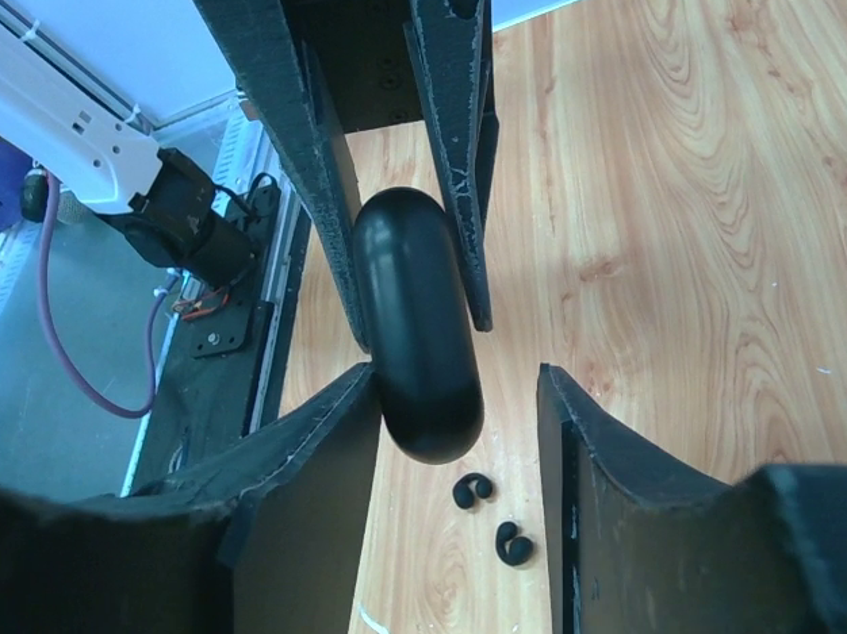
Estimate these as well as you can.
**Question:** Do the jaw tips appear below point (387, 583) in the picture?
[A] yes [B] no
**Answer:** [B] no

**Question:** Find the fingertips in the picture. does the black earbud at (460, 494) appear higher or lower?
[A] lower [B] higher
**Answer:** [A] lower

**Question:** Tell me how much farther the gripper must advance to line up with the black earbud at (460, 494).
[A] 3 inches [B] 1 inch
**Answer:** [A] 3 inches

